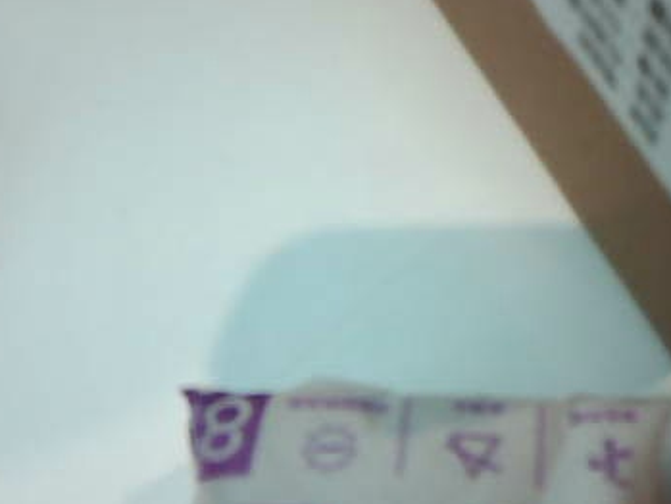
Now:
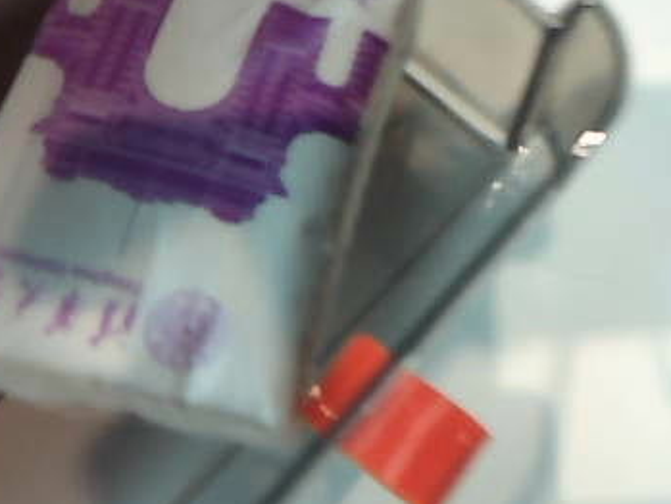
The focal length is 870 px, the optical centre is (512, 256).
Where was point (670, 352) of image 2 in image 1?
out of view
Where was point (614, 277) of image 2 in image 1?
out of view
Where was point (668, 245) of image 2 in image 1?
out of view
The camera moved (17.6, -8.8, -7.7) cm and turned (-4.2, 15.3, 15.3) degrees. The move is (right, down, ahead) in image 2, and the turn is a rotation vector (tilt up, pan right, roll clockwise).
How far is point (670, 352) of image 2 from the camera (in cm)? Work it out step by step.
In image 1: out of view, so can't triangulate
Estimated depth: about 25.6 cm
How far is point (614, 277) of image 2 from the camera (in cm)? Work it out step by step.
In image 1: out of view, so can't triangulate
Estimated depth: about 26.1 cm
